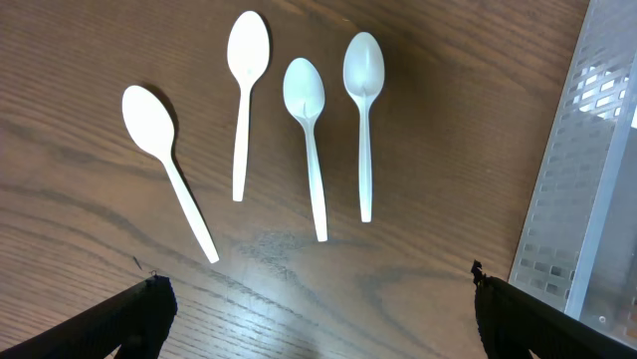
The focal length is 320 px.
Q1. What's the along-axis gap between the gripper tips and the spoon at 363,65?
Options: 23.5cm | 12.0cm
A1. 23.5cm

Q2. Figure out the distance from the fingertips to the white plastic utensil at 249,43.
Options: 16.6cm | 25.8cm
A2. 25.8cm

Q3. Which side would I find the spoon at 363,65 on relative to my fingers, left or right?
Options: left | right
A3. right

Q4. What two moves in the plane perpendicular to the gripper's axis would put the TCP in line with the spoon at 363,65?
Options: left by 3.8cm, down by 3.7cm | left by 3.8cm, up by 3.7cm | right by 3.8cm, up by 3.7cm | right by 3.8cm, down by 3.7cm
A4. right by 3.8cm, up by 3.7cm

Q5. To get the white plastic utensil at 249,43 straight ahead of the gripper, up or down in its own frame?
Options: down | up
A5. up

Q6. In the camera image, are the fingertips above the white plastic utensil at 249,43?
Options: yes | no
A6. no

